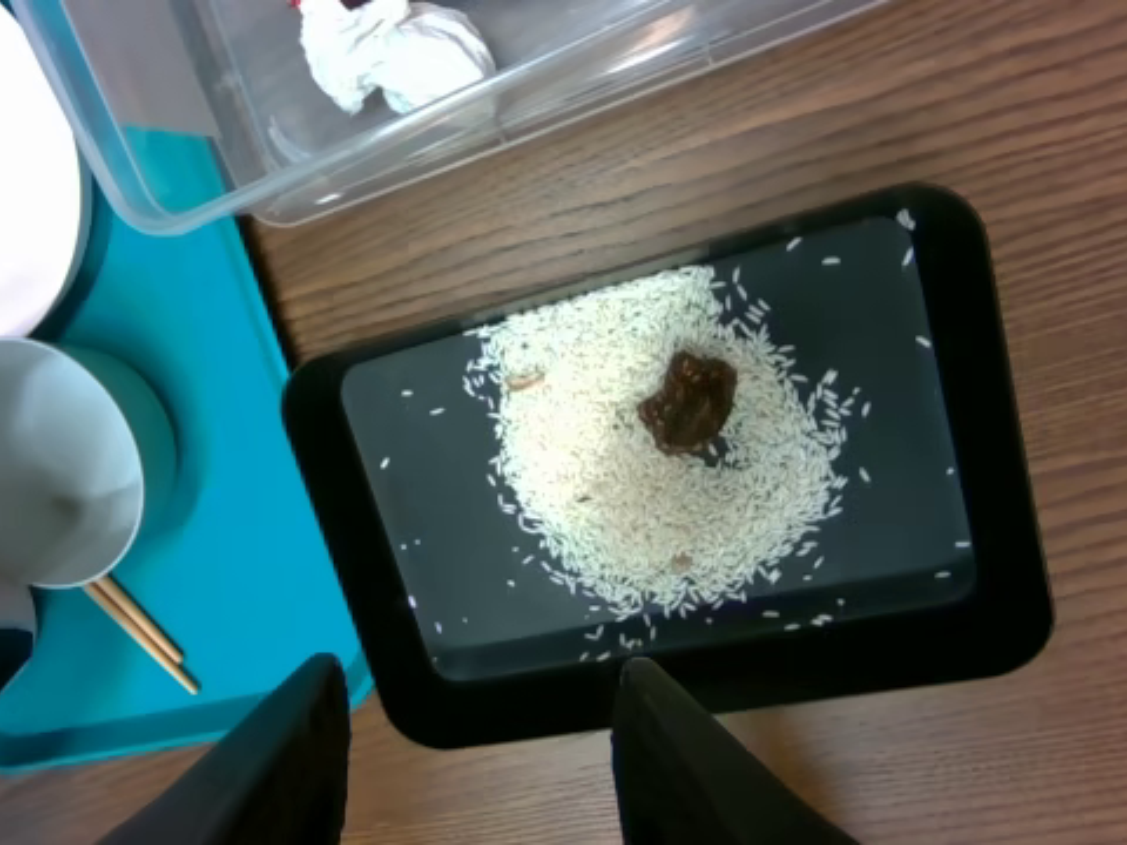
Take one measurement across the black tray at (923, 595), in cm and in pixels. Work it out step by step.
Actual size ≈ 27.7 cm
Edge pixels: (326, 540), (1015, 418)
Size in pixels = √((1015 - 326)² + (540 - 418)²) = 700 px
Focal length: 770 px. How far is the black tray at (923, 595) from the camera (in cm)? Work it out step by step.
Depth = focal length · actual size / size in pixels = 770 · 27.7 / 700 = 30.5 cm
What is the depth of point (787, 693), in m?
0.32
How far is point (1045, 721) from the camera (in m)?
0.32
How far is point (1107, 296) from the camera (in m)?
0.28
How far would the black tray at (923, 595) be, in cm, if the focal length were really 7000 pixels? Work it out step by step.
Depth = focal length · actual size / size in pixels = 7000 · 27.7 / 700 = 277.0 cm
